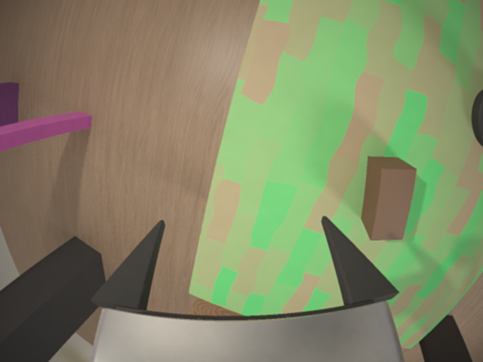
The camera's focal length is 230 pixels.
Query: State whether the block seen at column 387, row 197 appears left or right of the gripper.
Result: right
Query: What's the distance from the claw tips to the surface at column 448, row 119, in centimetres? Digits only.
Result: 30.4
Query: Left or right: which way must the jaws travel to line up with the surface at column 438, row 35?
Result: right
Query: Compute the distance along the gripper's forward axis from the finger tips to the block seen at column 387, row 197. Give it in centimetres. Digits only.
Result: 6.5
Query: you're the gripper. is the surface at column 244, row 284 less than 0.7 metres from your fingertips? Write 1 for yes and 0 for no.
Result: 1
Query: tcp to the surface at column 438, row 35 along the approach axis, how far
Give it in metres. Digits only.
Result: 0.167
